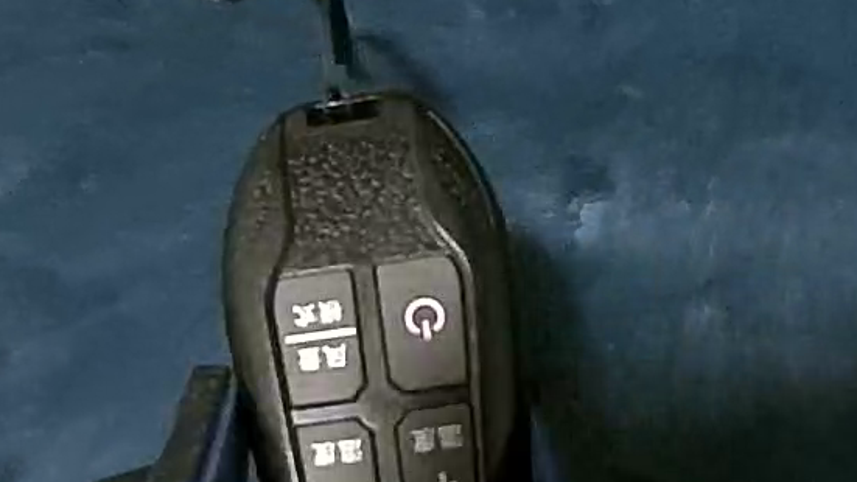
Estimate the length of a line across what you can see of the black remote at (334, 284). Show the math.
Actual size ≈ 3.4 cm
Edges: (224, 293), (508, 270)
Size in the image = √((508 − 224)² + (293 − 270)²) = 285 px
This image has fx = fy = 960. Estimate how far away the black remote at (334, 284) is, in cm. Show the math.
Depth = focal length × actual size / size in the image = 960 × 3.4 / 285 = 11.5 cm
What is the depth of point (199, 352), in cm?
21.0
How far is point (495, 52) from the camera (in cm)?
21.4
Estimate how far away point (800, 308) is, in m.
0.17
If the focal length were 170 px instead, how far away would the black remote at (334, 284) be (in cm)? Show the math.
Depth = focal length × actual size / size in the image = 170 × 3.4 / 285 = 2.0 cm
